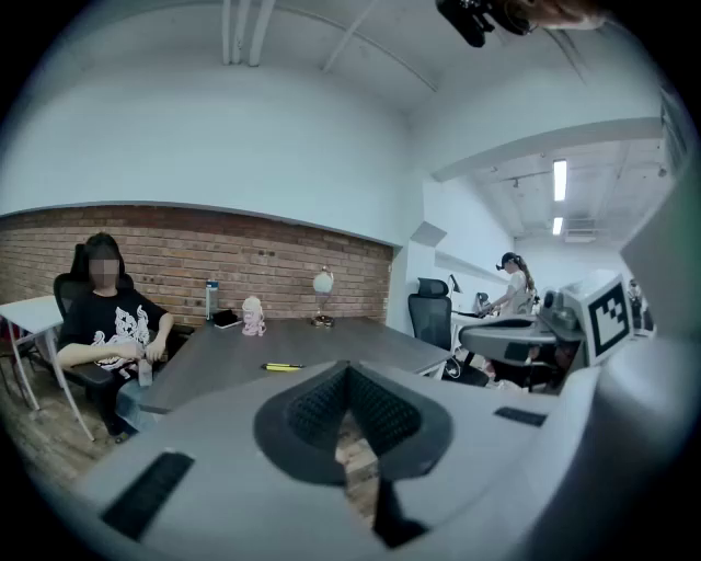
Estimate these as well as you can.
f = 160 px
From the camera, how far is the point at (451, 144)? 111.0 centimeters
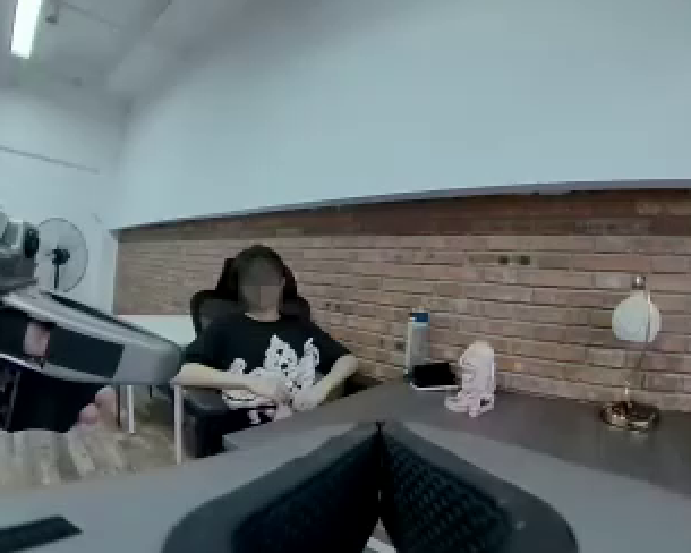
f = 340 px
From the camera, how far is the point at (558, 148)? 85.9 centimeters
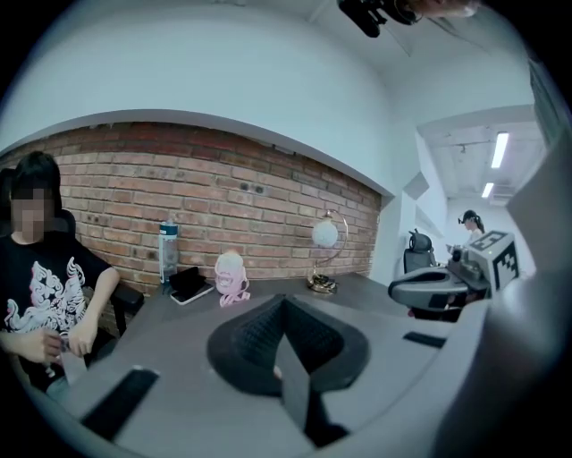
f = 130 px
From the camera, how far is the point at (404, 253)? 80.7 centimeters
